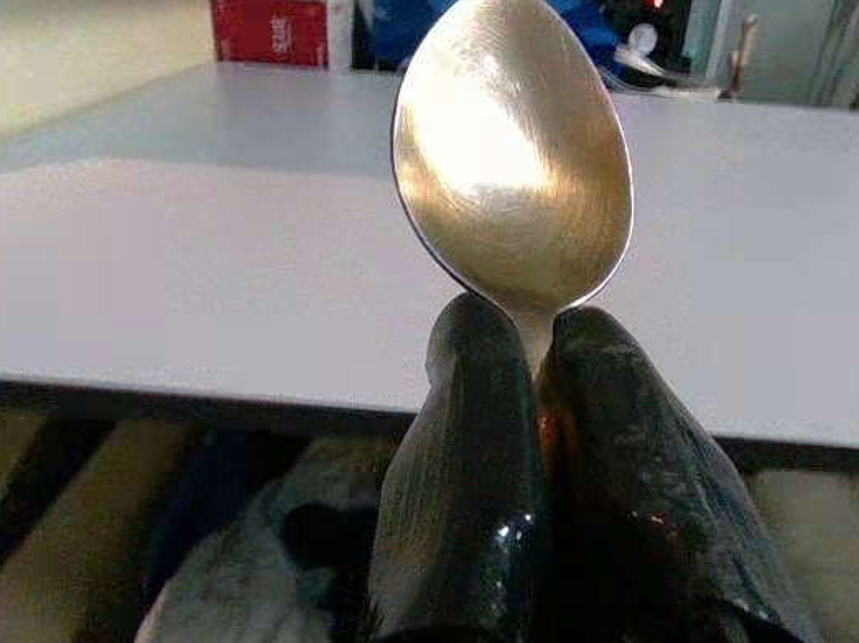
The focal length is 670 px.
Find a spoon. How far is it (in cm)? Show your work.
Pixel: (514, 140)
Edges: (421, 41), (607, 278)
Span in the image = √((607 - 421)² + (278 - 41)²) = 301 px
True span ≈ 5.3 cm
Depth = focal length × true span / span in the image = 670 × 5.3 / 301 = 11.8 cm
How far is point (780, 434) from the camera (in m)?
0.252
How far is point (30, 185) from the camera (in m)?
0.429
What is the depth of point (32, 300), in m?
0.297
